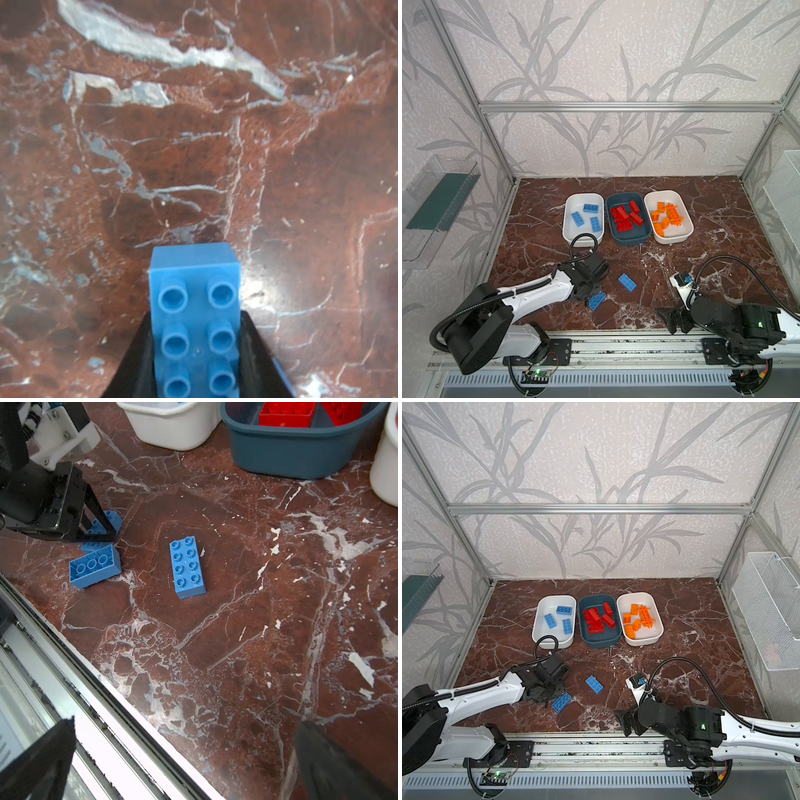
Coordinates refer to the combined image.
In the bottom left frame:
<question>Side offset from my fingertips to the flat blue brick at (187,567)?</question>
<answer>right 0.010 meters</answer>
<question>Is the tipped blue brick at (95,566) within a radius of 0.4 meters around the gripper fingertips?
Options: No | Yes</question>
<answer>Yes</answer>
<question>The flat blue brick at (187,567) — how far ahead of the fingertips along the approach axis?
Options: 0.357 meters | 0.181 meters | 0.501 meters | 0.254 meters</question>
<answer>0.181 meters</answer>
